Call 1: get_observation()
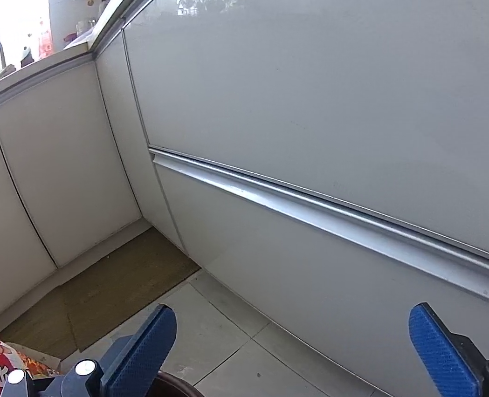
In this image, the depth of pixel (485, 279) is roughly 16.1 centimeters.
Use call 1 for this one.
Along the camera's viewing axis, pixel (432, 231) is 19.0 centimeters out.
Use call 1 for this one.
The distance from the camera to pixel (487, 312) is 16.3 centimeters.
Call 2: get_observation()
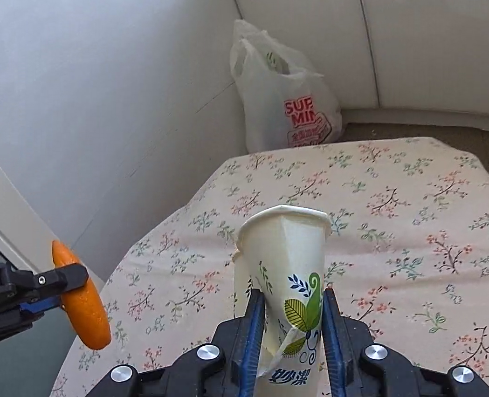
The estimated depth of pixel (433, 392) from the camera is 4.9 centimeters.
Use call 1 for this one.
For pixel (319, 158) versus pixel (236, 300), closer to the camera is pixel (319, 158).
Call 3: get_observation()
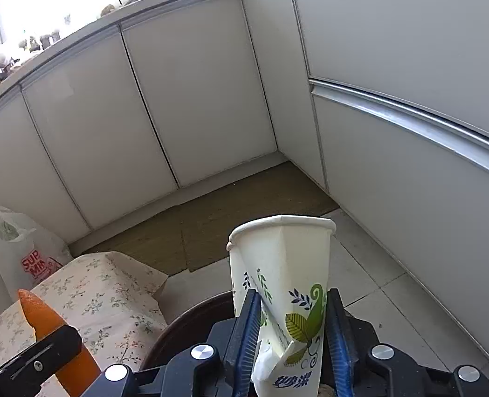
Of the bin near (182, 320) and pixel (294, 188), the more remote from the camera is pixel (294, 188).
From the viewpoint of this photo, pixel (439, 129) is 29.6 centimeters away.
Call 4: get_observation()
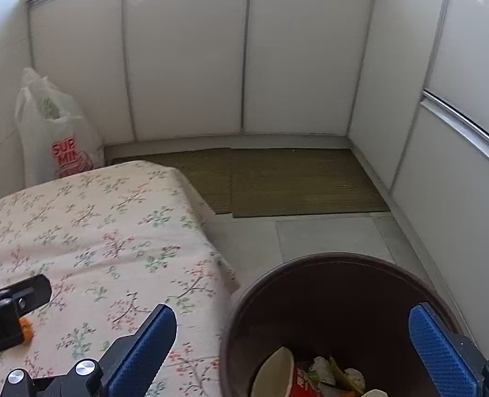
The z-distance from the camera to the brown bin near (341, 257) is 31.7 centimeters.
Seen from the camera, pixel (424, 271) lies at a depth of 63.0 centimeters.
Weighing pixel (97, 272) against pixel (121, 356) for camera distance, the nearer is pixel (121, 356).
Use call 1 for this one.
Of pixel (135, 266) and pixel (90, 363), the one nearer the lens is pixel (90, 363).
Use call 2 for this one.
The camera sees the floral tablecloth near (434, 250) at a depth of 25.3 centimeters.
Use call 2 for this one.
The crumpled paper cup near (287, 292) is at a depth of 9.2 centimeters.
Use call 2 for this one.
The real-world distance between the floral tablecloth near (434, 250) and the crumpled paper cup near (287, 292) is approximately 24.7 centimeters.
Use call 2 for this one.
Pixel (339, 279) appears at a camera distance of 28.0 centimeters.
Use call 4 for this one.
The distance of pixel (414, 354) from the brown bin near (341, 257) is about 17.0 centimeters.
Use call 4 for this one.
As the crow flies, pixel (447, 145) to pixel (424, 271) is 34.6 centimeters.
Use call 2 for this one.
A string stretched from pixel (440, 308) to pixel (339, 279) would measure 11.1 centimeters.
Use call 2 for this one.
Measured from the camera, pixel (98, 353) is 33.1 centimeters away.
